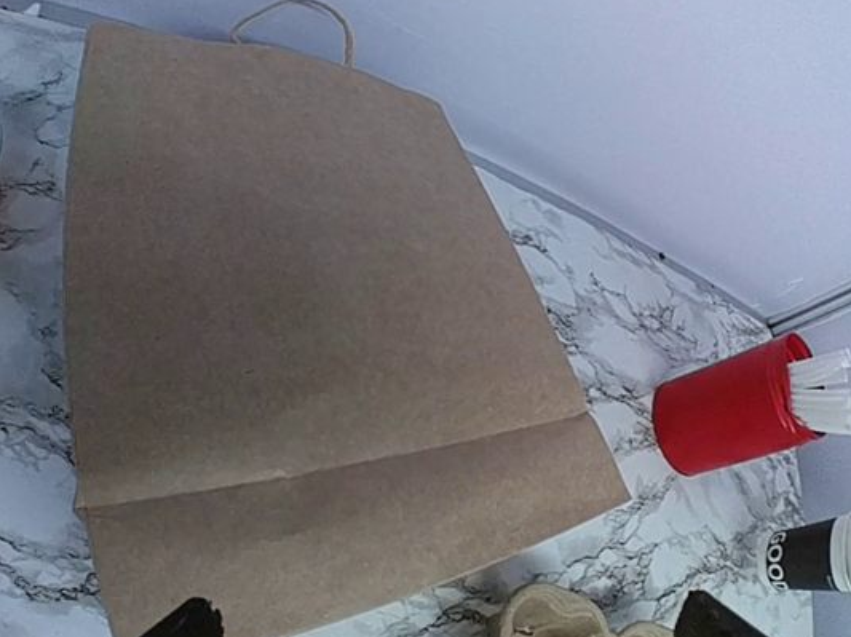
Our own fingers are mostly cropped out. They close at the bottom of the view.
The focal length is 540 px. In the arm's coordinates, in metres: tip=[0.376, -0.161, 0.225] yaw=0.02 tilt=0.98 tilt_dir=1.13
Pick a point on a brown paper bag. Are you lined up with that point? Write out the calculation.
Brown paper bag: at (331, 417)
Going straight down, the gripper lands at: (294, 602)
Offset right in the picture ≈ 0.013 m
Offset up in the picture ≈ 0.072 m
Picture right, in the arm's axes = (cos(yaw), sin(yaw)) = (cos(0.02), sin(0.02)) = (1.000, 0.020)
Picture up, in the arm's axes = (-sin(yaw), cos(yaw)) = (-0.020, 1.000)
Move = offset right × picture right + offset up × picture up = 0.013 × (1.000, 0.020) + 0.072 × (-0.020, 1.000) = (0.012, 0.072) m
Goal = tip + move = (0.376, -0.161) + (0.012, 0.072) = (0.388, -0.089) m
Length of the move = √(0.012² + 0.072²) = 0.073 m
Lined up (within 0.02 m)? 0.073 ≥ 0.02, so no
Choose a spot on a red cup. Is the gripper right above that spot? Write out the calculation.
Red cup: at (725, 414)
Going straight down, the gripper lands at: (294, 602)
Offset right in the picture ≈ 0.394 m
Offset up in the picture ≈ 0.133 m
Picture right, in the arm's axes = (cos(yaw), sin(yaw)) = (cos(0.02), sin(0.02)) = (1.000, 0.020)
Picture up, in the arm's axes = (-sin(yaw), cos(yaw)) = (-0.020, 1.000)
Move = offset right × picture right + offset up × picture up = 0.394 × (1.000, 0.020) + 0.133 × (-0.020, 1.000) = (0.391, 0.141) m
Goal = tip + move = (0.376, -0.161) + (0.391, 0.141) = (0.767, -0.020) m
Length of the move = √(0.391² + 0.141²) = 0.416 m
Lined up (within 0.02 m)? 0.416 ≥ 0.02, so no
